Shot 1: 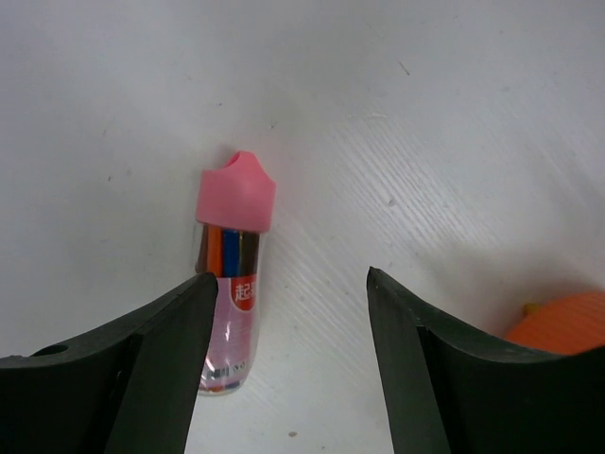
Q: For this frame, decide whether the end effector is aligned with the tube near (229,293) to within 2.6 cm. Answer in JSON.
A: {"estimate": false}
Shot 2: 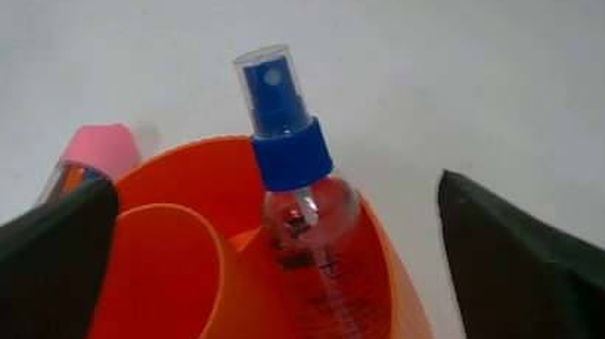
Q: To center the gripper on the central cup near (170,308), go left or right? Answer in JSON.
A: {"estimate": "left"}
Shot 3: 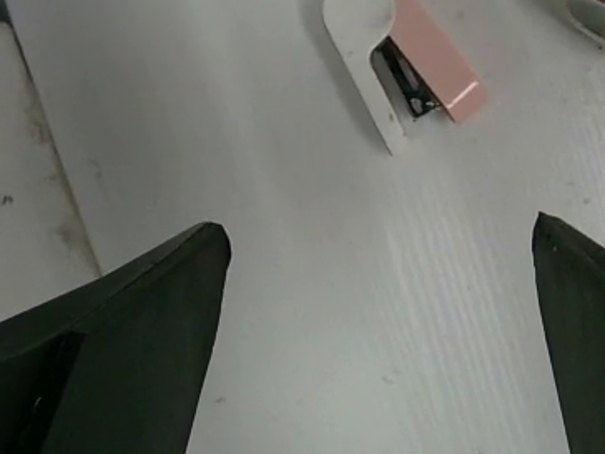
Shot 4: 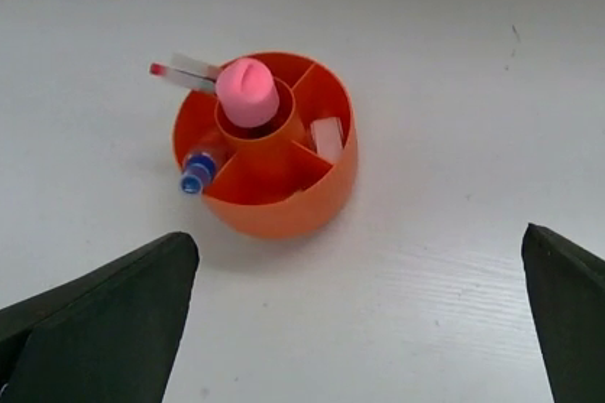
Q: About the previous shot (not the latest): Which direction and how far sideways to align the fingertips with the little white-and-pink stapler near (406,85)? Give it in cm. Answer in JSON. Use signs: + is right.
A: {"right_cm": 0.7}
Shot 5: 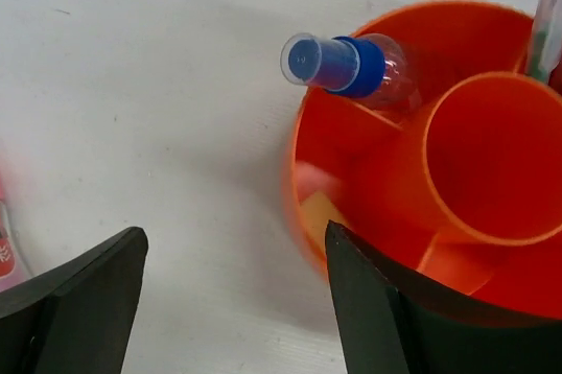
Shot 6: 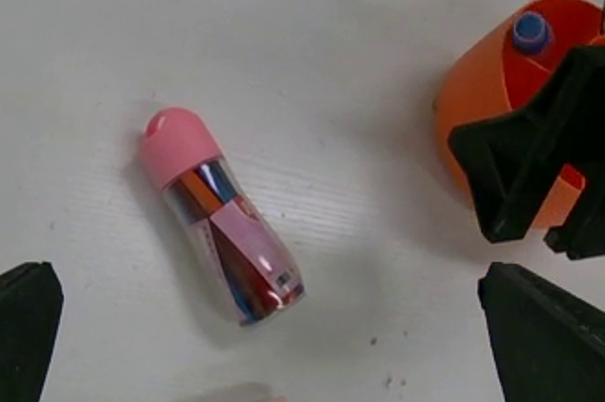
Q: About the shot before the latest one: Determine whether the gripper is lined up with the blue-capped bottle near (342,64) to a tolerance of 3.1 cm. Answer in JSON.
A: {"estimate": false}
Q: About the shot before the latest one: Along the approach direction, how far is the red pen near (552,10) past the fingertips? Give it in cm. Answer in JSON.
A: {"estimate_cm": 7.5}
